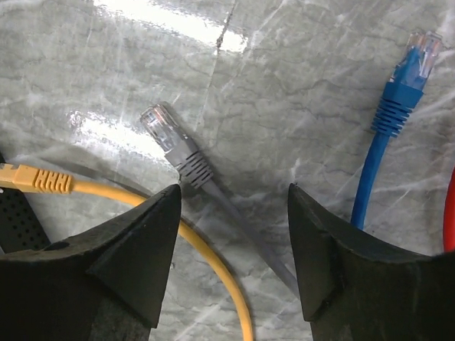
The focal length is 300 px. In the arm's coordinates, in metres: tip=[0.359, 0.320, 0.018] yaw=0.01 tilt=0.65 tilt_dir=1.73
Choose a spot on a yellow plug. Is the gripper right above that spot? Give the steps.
Yellow plug: pixel (28, 179)
Going straight down, the gripper lands at: (233, 190)
Gap right in the picture ~ -0.093 m
Gap up in the picture ~ 0.009 m
Picture right, in the arm's axes = (cos(yaw), sin(yaw)) = (cos(0.01), sin(0.01)) = (1.000, 0.010)
Picture up, in the arm's axes = (-sin(yaw), cos(yaw)) = (-0.010, 1.000)
Move = gap right * picture right + gap up * picture up = -0.093 * (1.000, 0.010) + 0.009 * (-0.010, 1.000) = (-0.093, 0.008) m
Goal = tip + move = (0.359, 0.320) + (-0.093, 0.008) = (0.266, 0.328) m
Length of the move = sqrt((-0.093)**2 + 0.008**2) = 0.093 m
Lined up (within 0.02 m)? 0.093 >= 0.02, so no
